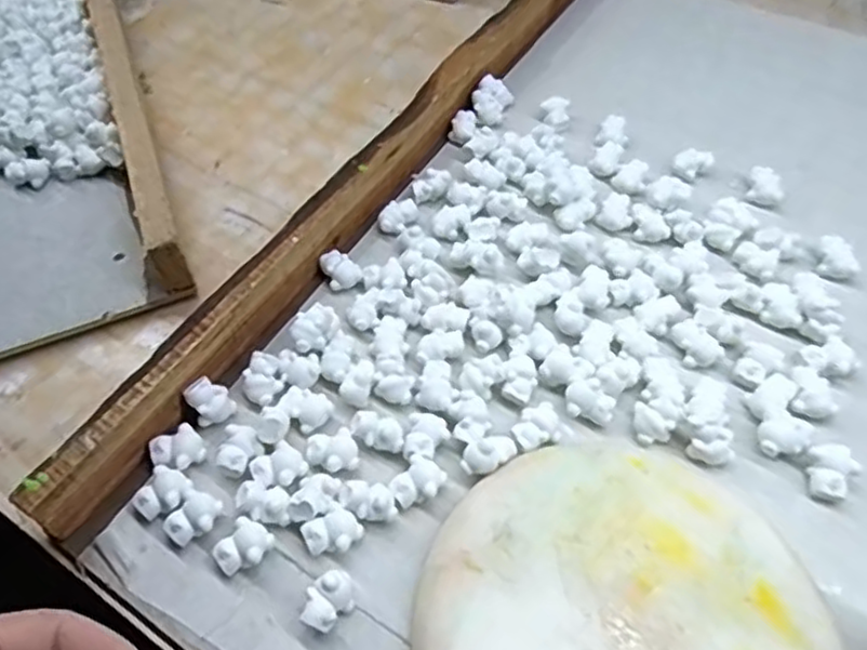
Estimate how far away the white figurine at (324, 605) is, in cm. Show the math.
Edges: (303, 623), (351, 578)
True size ~ 2.8 cm
Size in the image = sqrt((351 - 303)**2 + (623 - 578)**2) = 66 px
Focal length ~ 720 px
Distance = focal length * true size / size in the image = 720 * 2.8 / 66 = 30.5 cm
